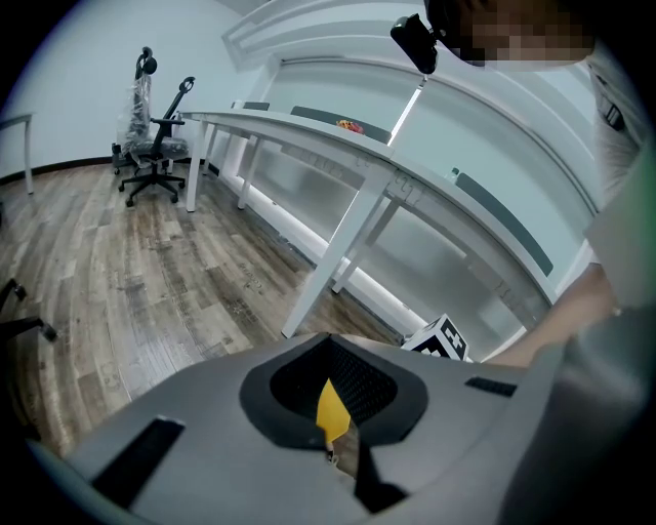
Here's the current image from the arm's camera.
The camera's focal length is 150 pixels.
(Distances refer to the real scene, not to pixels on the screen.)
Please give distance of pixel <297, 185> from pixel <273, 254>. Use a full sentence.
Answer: The segment joining pixel <297, 185> and pixel <273, 254> has a length of 78.5cm.
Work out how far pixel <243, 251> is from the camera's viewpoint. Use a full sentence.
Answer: Seen from the camera, pixel <243, 251> lies at a depth of 93.7cm.
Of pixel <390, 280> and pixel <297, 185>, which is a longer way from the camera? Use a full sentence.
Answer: Between pixel <390, 280> and pixel <297, 185>, the object deeper in the scene is pixel <297, 185>.
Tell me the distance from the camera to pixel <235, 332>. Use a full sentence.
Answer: From the lens, pixel <235, 332> is about 53.9cm away.
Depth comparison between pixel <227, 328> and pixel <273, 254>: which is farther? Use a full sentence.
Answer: Of pixel <227, 328> and pixel <273, 254>, the one farther from the camera is pixel <273, 254>.
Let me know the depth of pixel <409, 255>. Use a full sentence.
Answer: Along the camera's viewing axis, pixel <409, 255> is 105.4cm out.
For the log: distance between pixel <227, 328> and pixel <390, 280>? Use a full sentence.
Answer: Pixel <390, 280> lies at a distance from pixel <227, 328> of about 110.7cm.
